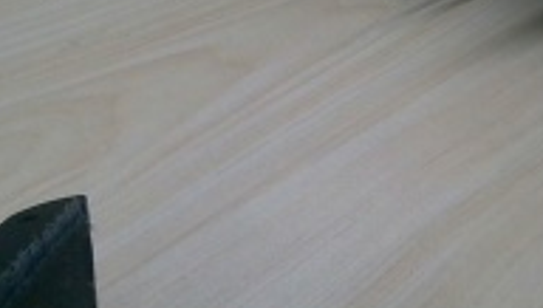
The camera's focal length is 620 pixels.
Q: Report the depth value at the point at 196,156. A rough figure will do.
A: 0.21 metres or so.
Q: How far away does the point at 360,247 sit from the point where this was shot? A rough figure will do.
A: Estimated at 0.19 metres.
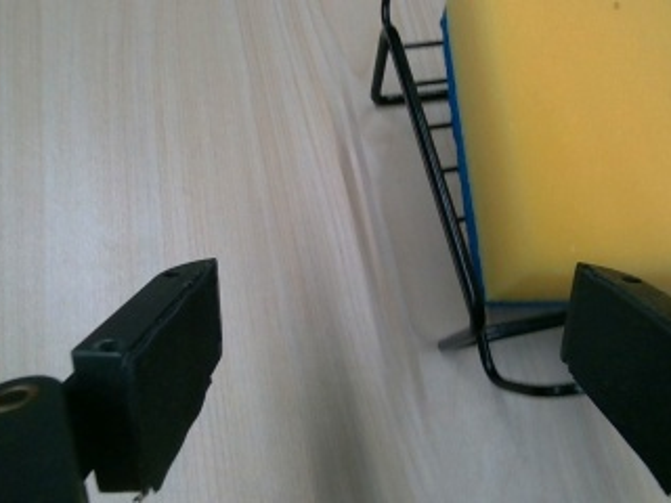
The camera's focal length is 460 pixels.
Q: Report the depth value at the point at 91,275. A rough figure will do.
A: 0.16 metres or so.
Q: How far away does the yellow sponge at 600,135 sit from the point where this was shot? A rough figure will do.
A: Estimated at 0.12 metres.
